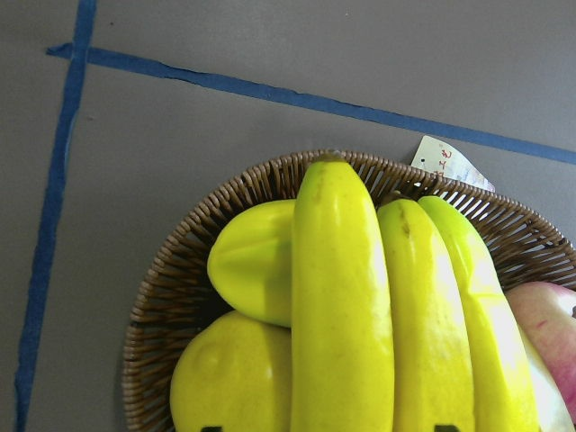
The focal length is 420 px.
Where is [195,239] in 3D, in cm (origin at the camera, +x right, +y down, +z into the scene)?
(-5.1, 1.4, 22.9)

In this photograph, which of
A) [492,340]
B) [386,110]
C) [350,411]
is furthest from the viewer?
[386,110]

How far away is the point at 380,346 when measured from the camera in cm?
15.8

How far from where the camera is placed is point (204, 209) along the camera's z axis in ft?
0.72

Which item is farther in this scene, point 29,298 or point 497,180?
point 497,180

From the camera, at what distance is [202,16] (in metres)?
0.26

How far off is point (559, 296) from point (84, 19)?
330 mm

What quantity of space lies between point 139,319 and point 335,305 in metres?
0.11

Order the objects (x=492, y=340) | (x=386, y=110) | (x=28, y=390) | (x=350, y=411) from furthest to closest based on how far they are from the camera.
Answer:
(x=386, y=110) > (x=28, y=390) > (x=492, y=340) > (x=350, y=411)

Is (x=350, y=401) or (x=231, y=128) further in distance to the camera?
(x=231, y=128)

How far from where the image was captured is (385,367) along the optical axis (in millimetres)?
157

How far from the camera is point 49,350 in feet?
0.77

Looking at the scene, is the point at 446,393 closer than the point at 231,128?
Yes

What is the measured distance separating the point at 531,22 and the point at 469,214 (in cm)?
18.2

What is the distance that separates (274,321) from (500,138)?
0.770ft

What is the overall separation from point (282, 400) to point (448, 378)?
0.241 ft

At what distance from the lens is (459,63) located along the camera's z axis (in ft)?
1.02

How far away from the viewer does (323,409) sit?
6.10 inches

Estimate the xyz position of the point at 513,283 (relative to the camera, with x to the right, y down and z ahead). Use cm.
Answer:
(16.3, 5.1, 30.3)

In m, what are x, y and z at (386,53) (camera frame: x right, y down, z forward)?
(0.069, -0.115, 0.296)

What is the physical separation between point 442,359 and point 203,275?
0.14 m

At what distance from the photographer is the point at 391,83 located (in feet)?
0.97

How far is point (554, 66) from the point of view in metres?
0.34
